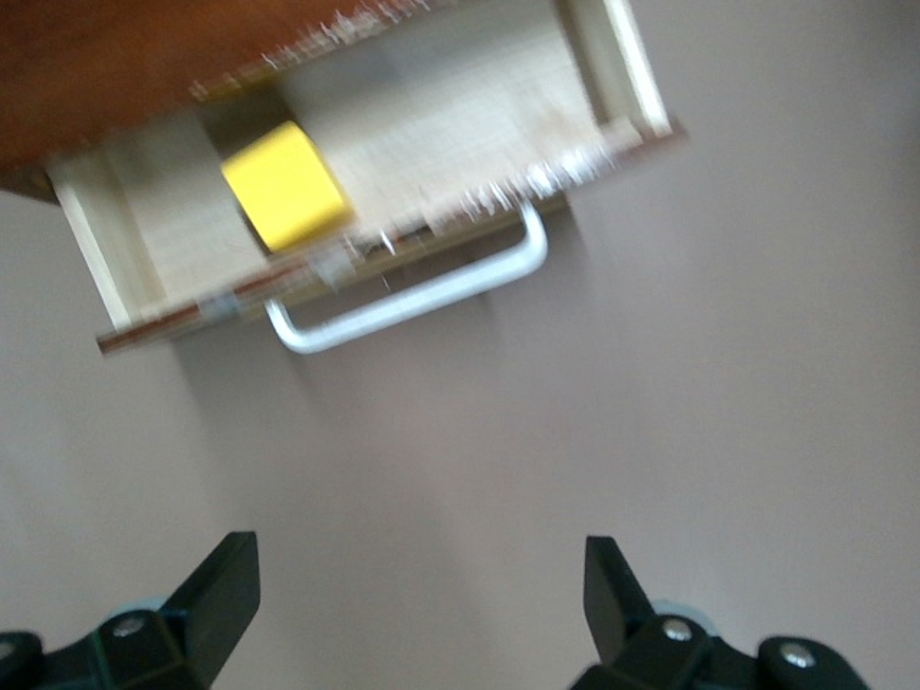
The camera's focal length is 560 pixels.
<question>If crop_x is updated from the small bright yellow cube at (292, 200)'s center x to the white handle's center x, does the crop move toward the left or right? Answer in JSON.</question>
<answer>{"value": "right"}</answer>
<question>Would a leftward swipe starting at the white handle, as seen by the camera, head toward the small bright yellow cube at (292, 200)? Answer in JSON.</question>
<answer>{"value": "yes"}</answer>
